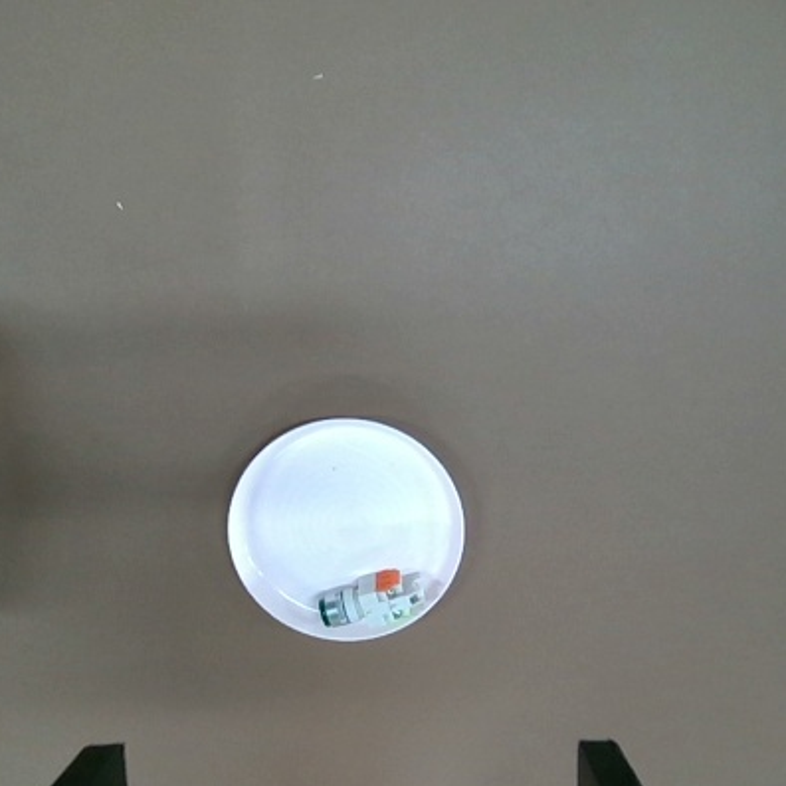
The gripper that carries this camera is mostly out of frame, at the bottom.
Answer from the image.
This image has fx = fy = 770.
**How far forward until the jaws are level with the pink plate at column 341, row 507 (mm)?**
447

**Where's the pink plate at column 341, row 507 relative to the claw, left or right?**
left

